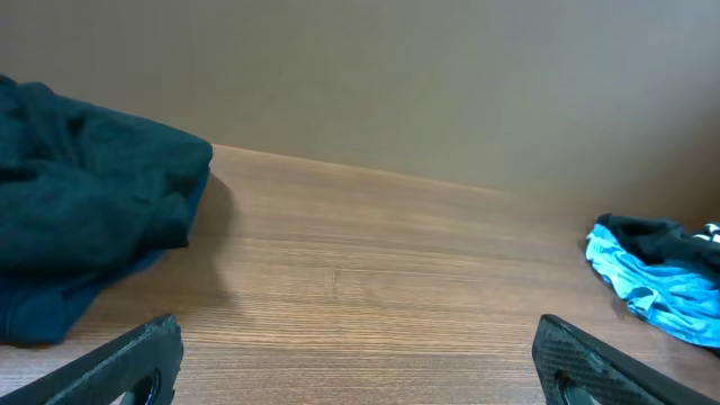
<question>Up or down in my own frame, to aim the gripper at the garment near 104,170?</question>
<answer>down</answer>
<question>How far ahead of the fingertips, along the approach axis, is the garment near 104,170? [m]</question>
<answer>approx. 0.206 metres</answer>
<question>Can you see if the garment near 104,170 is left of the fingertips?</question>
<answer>yes</answer>
